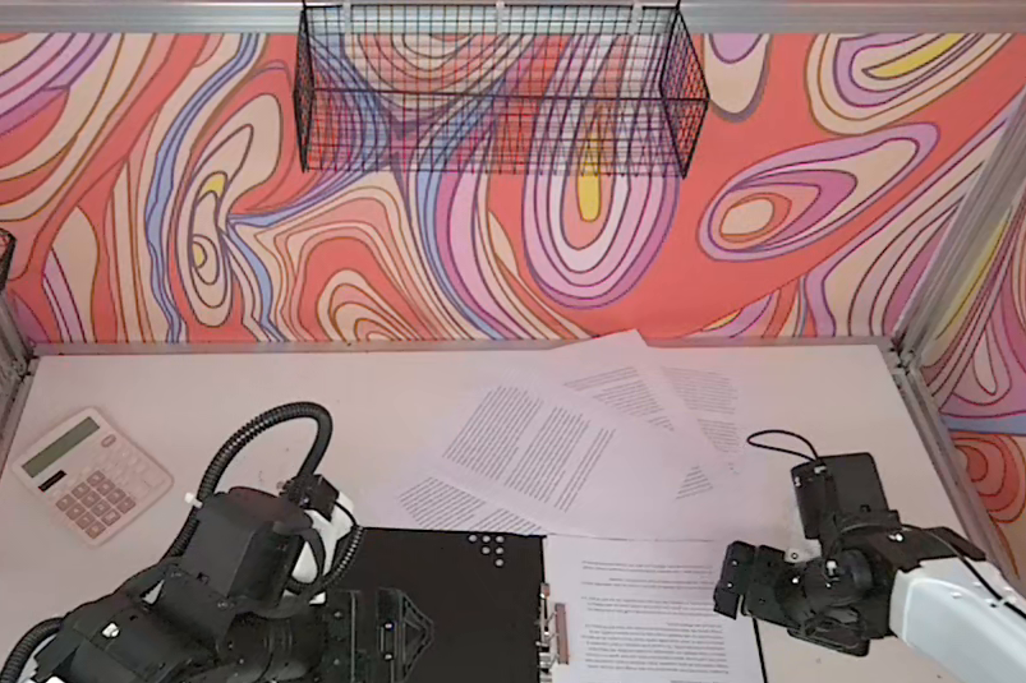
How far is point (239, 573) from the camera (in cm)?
55.0
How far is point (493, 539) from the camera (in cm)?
104.7
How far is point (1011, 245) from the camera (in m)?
1.084
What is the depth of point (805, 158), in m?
1.076
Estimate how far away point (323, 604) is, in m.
0.653
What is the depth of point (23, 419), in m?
1.161
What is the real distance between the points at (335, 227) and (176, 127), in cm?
21.4
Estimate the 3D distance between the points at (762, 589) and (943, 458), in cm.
51.7
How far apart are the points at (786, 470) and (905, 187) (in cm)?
36.5
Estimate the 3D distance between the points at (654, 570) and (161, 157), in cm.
72.0
